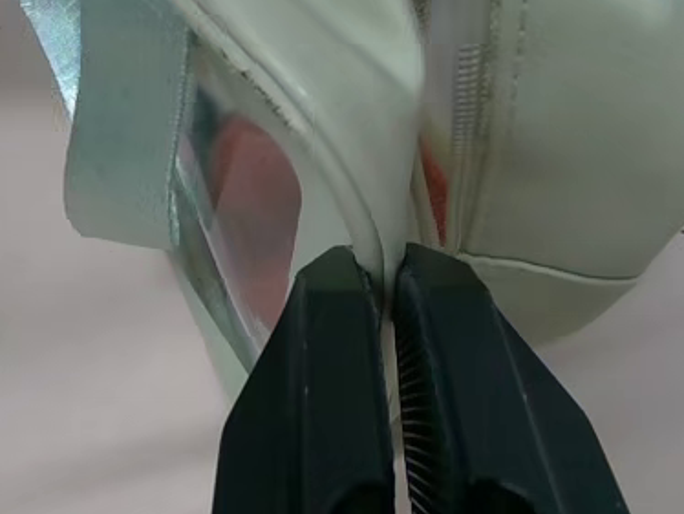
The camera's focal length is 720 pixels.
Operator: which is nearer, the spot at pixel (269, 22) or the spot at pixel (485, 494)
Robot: The spot at pixel (485, 494).
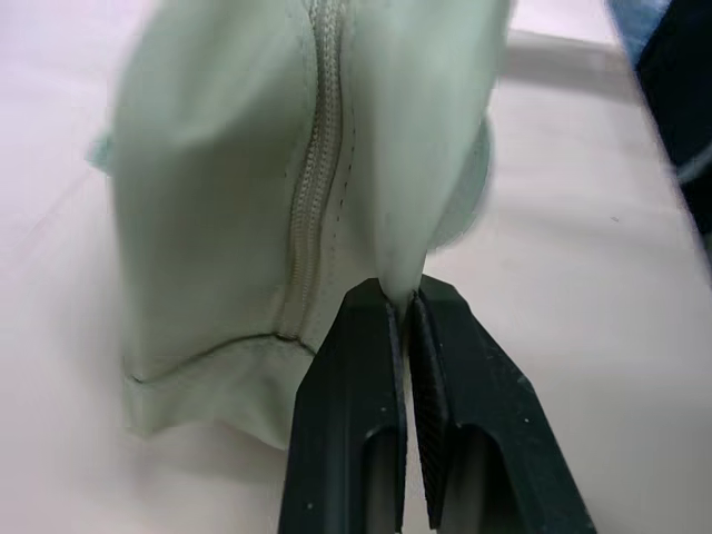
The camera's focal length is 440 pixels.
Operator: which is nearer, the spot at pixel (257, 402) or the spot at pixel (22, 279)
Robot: The spot at pixel (257, 402).
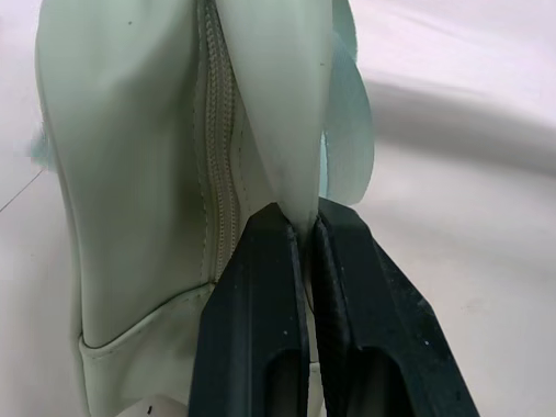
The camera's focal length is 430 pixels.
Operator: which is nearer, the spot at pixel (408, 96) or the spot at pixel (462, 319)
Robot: The spot at pixel (462, 319).
